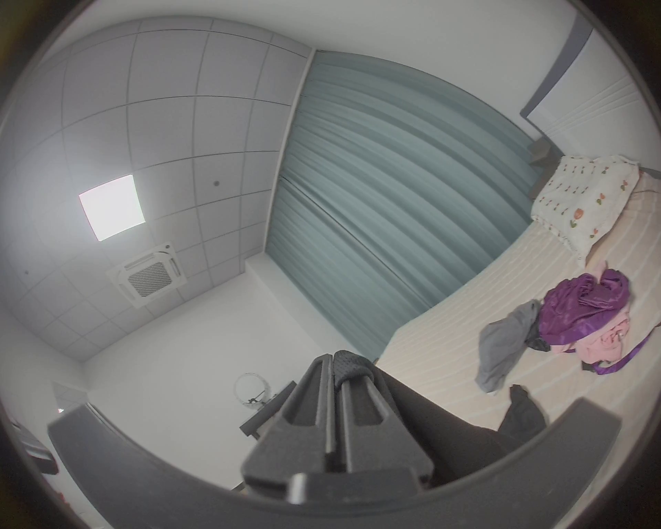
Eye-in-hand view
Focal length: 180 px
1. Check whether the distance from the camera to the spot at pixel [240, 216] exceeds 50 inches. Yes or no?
yes
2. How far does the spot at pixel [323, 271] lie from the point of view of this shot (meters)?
The spot at pixel [323, 271] sits about 2.579 meters away.
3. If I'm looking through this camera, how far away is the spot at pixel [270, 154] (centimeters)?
Its depth is about 202.1 centimeters.
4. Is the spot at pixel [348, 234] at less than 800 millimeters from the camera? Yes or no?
no
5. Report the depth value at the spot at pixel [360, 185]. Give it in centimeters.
Its depth is about 168.0 centimeters.
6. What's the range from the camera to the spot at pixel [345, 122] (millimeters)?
The depth is 1476 millimeters.
